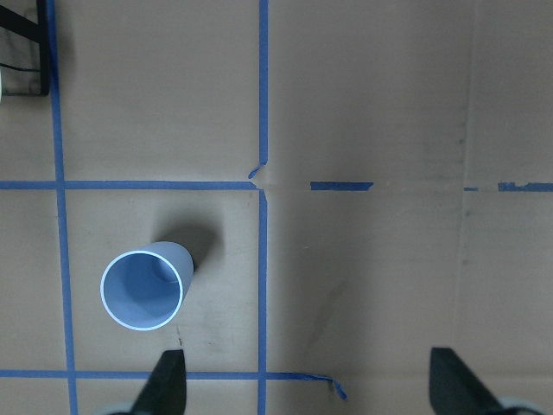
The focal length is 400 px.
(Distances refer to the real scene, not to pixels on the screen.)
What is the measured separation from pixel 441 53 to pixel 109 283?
0.435 m

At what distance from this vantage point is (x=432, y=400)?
0.472 ft

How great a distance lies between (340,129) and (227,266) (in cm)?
21.1

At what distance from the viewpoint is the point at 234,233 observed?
479mm

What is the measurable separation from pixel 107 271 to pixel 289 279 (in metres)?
0.207

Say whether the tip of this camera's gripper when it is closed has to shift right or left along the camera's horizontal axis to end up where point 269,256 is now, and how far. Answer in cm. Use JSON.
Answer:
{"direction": "left", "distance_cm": 2.5}

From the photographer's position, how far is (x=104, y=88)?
45.8 centimetres

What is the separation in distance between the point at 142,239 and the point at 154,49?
0.221 metres

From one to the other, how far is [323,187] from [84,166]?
11.11 inches

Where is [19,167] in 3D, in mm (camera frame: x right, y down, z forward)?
(-307, -47, 468)

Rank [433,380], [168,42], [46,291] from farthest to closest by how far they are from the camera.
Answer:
1. [46,291]
2. [168,42]
3. [433,380]

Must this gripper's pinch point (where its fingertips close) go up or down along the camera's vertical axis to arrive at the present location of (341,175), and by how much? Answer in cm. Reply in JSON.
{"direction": "up", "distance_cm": 9.6}

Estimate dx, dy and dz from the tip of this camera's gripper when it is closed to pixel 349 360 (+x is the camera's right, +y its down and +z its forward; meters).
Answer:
(0.075, 0.133, 0.339)

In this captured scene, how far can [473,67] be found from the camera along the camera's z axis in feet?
1.495

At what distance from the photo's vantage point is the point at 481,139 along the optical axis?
1.527 ft

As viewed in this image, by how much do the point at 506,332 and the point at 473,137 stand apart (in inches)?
9.68

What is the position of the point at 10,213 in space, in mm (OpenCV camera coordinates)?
(-321, 8, 475)

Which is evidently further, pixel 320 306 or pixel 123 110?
pixel 320 306

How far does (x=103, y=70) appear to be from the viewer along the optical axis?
45.5 cm

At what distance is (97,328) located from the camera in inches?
19.47

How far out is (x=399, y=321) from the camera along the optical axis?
1.618ft

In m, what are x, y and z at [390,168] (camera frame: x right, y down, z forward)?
(0.130, -0.046, 0.470)

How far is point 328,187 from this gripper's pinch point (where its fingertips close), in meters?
0.326

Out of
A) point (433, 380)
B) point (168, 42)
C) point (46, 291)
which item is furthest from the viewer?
point (46, 291)

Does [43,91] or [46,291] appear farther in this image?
[46,291]

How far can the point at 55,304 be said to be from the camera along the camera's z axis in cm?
49.0

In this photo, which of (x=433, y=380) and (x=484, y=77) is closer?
(x=433, y=380)
